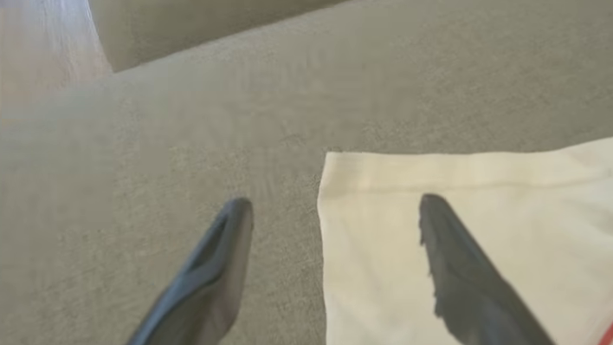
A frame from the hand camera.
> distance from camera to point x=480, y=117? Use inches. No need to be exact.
8 in
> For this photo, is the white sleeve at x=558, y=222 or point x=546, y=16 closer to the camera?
the white sleeve at x=558, y=222
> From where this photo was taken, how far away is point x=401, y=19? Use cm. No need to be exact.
26 cm
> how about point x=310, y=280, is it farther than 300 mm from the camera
no
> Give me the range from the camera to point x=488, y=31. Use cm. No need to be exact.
24 cm
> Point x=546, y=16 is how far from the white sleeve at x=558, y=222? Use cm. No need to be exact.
14 cm
